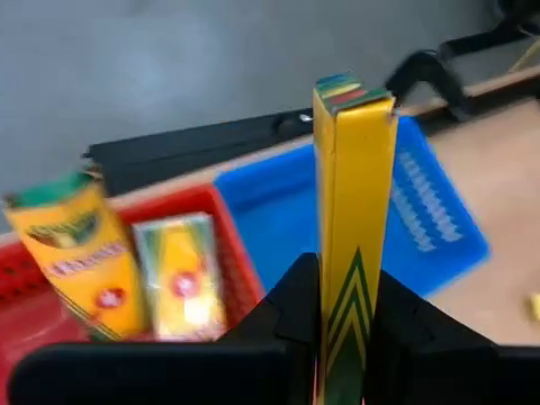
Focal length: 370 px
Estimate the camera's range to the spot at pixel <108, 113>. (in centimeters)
~114.1 centimeters

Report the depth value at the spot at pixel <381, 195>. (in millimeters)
~60 millimeters

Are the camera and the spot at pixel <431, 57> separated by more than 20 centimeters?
yes

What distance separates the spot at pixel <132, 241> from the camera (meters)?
~0.190 meters

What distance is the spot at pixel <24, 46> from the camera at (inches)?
~45.6 inches

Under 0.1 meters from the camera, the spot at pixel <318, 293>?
yes

